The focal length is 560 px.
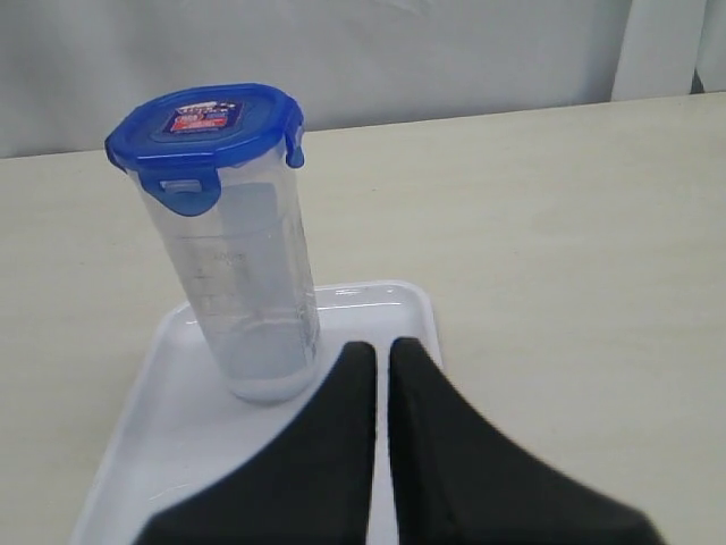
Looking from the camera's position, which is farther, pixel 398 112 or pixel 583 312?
pixel 398 112

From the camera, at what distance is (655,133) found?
62.0 centimetres

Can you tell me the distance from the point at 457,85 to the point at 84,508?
1.936 ft

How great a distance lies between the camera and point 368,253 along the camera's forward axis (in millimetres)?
481

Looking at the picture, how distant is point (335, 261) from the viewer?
0.476 meters

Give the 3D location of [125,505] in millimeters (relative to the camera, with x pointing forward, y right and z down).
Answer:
(307, -129, 138)

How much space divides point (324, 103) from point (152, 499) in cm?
51.5

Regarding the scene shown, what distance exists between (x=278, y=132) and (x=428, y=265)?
0.765 ft

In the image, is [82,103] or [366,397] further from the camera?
[82,103]

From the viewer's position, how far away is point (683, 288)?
0.410 metres

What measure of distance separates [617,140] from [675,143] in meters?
0.056

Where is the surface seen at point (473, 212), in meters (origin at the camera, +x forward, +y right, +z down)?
(0.520, 0.103, -0.035)

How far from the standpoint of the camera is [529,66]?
69.0cm

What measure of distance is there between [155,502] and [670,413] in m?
0.294

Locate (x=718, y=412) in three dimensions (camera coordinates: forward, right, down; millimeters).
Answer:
(323, 204, 92)

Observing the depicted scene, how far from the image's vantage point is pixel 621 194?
0.524m

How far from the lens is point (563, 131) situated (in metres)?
0.645

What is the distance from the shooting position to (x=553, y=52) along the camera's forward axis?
2.238 ft

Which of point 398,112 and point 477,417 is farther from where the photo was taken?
point 398,112

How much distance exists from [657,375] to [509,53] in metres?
0.458

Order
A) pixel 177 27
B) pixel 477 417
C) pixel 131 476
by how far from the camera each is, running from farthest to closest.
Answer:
pixel 177 27 → pixel 131 476 → pixel 477 417

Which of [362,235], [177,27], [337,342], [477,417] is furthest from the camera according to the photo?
[177,27]

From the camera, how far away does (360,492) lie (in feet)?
0.206
